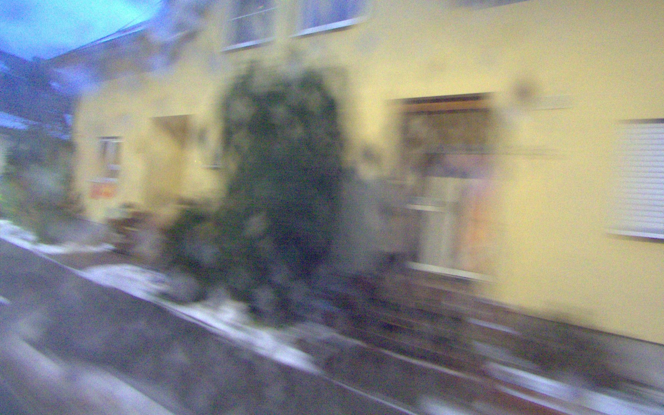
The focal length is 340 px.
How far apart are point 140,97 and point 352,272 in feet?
22.3

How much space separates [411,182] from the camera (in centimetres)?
576

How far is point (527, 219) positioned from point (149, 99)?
8152 mm

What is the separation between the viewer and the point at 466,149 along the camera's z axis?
5.61 m

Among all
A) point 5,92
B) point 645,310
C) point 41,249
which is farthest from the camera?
point 5,92

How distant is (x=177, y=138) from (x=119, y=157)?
4.88 ft

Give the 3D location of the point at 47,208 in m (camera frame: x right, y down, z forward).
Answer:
(-6.81, -0.20, 8.13)

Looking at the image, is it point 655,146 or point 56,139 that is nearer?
point 655,146

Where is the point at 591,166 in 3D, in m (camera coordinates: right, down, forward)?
(2.79, -0.52, 3.69)

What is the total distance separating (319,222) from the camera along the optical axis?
3530 millimetres

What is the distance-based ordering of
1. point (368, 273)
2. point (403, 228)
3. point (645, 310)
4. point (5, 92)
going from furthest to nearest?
1. point (5, 92)
2. point (403, 228)
3. point (368, 273)
4. point (645, 310)

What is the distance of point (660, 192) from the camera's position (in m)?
3.44

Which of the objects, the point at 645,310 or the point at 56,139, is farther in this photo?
the point at 56,139

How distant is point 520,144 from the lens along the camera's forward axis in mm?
4048

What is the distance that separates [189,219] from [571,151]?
465 cm

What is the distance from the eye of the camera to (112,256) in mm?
6886

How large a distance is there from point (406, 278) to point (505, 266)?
1.77 m

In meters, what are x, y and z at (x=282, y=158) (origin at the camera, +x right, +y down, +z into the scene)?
(-0.52, -0.56, 3.44)

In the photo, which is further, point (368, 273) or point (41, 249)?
point (41, 249)

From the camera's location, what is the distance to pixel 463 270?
5.45m

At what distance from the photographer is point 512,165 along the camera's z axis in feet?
13.4

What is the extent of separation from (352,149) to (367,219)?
1477 millimetres

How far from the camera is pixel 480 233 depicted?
5407 millimetres
